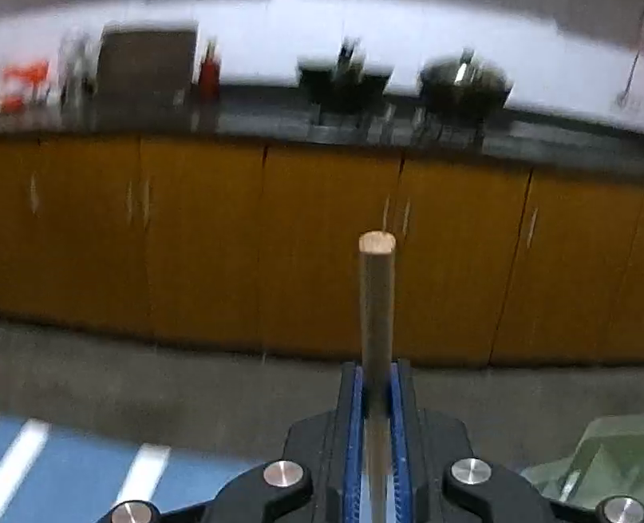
How far does the camera sit from the green container located at <626, 461>?
=> 0.9ft.
What's the depth to pixel <624, 425>?
=> 0.9ft.
From where this photo was taken, how far away is pixel <239, 362>?
=> 5.3ft.
How far into the scene is the blue striped tablecloth located at <76, 501>, counting from the camera?
=> 1.2ft.
Say the depth of pixel <160, 428>.
=> 4.2ft.
Pixel <176, 334> is less than 7.4ft from camera, true? Answer yes or no.
=> Yes.
ok so pixel <437, 136> and pixel <127, 57>, which one is further away from the camera in this shot
=> Pixel <127, 57>.
